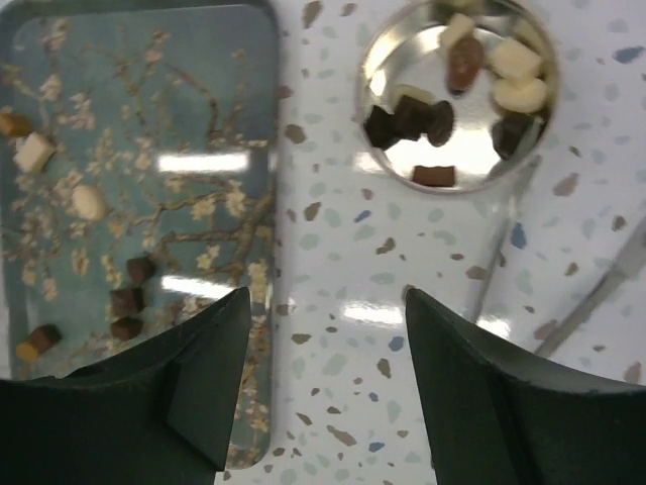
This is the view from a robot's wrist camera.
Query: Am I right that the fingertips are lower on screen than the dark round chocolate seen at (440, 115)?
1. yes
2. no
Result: 1
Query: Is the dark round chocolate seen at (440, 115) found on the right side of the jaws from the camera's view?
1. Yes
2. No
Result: 1
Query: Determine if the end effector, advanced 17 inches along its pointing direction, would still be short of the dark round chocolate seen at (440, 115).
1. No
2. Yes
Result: 1
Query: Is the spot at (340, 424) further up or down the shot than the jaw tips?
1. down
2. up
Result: 1
